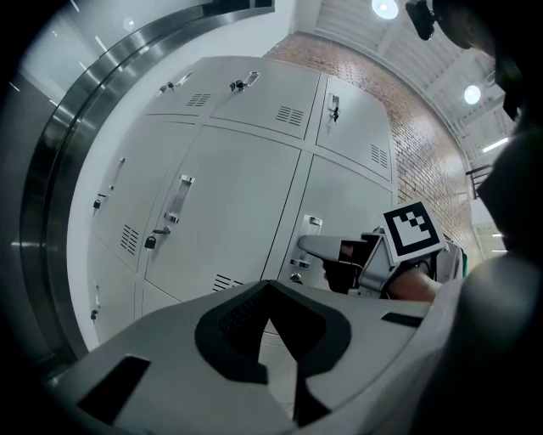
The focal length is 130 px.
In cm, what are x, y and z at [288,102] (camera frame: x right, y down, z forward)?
(5.3, -33.1, 30.0)

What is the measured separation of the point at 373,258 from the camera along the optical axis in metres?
0.116

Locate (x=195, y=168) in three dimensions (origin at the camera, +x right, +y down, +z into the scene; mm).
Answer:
(-171, -107, 258)

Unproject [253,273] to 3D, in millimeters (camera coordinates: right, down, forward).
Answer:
(-34, 114, 238)

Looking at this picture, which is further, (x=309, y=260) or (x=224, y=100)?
(x=224, y=100)

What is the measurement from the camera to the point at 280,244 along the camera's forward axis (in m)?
0.249

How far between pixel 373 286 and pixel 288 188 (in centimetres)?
22.1

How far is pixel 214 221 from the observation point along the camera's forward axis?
24.6 cm

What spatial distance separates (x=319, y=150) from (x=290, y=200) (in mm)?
151

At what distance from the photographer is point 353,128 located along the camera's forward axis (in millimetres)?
304

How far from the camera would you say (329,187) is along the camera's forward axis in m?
0.271

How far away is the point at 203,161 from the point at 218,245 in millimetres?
194

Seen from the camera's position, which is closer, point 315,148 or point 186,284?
point 186,284

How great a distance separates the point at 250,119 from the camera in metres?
0.283

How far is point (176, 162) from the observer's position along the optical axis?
0.257 metres

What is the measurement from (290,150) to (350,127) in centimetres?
22.7

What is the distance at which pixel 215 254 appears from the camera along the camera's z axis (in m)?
0.238

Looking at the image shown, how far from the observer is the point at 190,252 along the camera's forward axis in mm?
234

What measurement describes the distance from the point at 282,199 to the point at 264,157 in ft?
0.341

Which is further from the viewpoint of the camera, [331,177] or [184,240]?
[331,177]

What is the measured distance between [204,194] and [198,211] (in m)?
0.038
